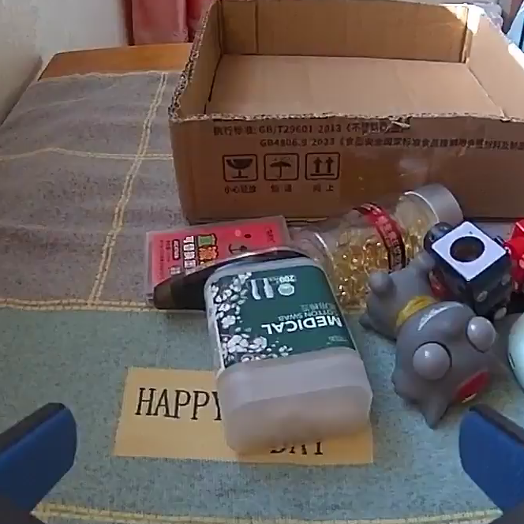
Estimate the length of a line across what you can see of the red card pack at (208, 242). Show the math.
Actual size ≈ 8.5 cm
Edge pixels: (146, 267), (274, 216)
Size in pixels = sqrt((274 - 146)^2 + (267 - 216)^2) = 138 px
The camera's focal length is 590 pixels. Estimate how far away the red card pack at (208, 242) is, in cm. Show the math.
Distance from the camera = focal length * actual size / size in pixels = 590 * 8.5 / 138 = 36.3 cm
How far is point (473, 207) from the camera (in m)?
0.362
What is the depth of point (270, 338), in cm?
25.4
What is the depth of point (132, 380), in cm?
29.0
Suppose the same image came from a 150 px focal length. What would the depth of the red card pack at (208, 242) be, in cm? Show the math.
Distance from the camera = focal length * actual size / size in pixels = 150 * 8.5 / 138 = 9.2 cm
